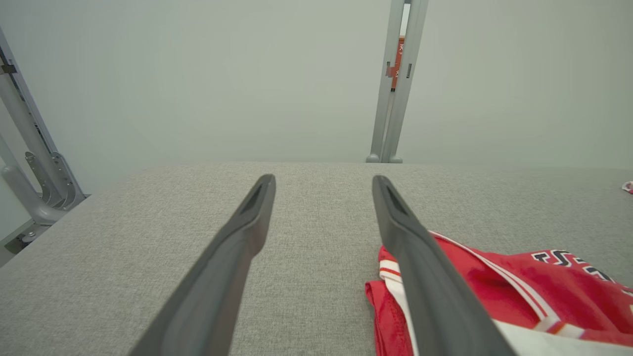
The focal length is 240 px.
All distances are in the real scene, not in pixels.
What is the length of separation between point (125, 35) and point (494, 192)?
842 mm

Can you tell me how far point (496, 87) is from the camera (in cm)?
61.9

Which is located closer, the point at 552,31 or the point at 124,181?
the point at 124,181

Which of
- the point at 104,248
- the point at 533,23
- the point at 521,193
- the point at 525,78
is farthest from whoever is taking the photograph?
the point at 525,78

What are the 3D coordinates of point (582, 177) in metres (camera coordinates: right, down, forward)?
(0.467, 0.012, 0.399)

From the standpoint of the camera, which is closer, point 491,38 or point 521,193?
point 521,193

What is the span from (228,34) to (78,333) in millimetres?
604

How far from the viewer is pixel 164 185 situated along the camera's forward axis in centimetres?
35.4

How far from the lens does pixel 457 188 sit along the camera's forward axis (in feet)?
1.143

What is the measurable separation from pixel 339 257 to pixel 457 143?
0.634 meters

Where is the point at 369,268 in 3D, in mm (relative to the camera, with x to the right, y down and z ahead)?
(50, 92, 225)

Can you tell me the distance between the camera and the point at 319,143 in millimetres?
716

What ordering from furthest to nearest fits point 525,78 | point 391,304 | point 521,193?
point 525,78
point 521,193
point 391,304

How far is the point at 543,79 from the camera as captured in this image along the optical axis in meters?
0.606

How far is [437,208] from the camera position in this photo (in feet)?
0.992

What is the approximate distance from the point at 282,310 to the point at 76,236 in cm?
26.4

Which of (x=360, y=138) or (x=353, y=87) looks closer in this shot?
(x=353, y=87)

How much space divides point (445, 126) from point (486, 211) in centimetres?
44.7

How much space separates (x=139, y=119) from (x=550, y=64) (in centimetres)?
111.5

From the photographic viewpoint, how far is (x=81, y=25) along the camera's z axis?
0.553 metres

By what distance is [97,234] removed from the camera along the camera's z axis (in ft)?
0.872

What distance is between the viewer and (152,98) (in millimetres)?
648

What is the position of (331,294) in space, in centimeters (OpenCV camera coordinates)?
(1.3, 10.6, 20.3)
